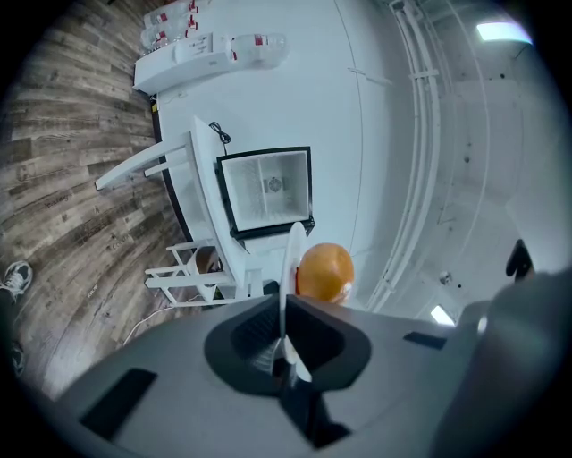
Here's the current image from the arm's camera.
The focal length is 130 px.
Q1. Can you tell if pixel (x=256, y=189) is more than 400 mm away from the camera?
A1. Yes

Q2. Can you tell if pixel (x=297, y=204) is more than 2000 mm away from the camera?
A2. No

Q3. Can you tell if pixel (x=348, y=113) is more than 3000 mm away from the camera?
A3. No

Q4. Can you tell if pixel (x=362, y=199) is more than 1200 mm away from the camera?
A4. Yes

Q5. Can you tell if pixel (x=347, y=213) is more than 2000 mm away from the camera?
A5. No

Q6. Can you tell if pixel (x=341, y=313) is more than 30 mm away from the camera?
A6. Yes

